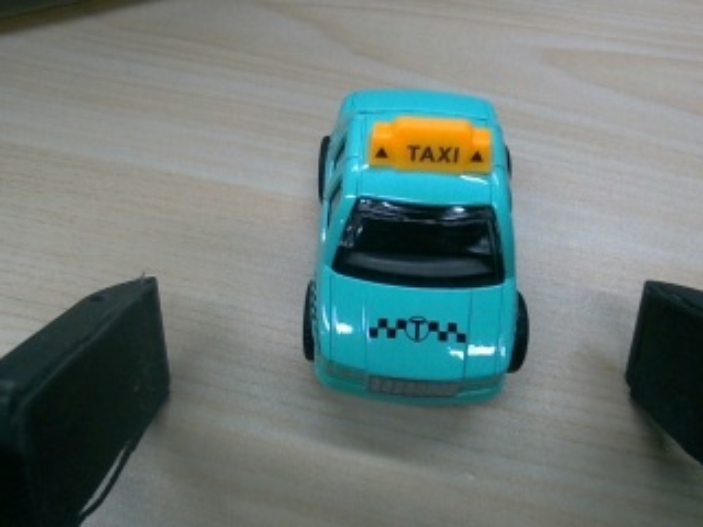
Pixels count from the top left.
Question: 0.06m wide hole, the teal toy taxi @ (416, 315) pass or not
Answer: Yes.

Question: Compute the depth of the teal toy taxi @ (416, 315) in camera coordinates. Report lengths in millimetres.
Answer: 79mm, roughly.

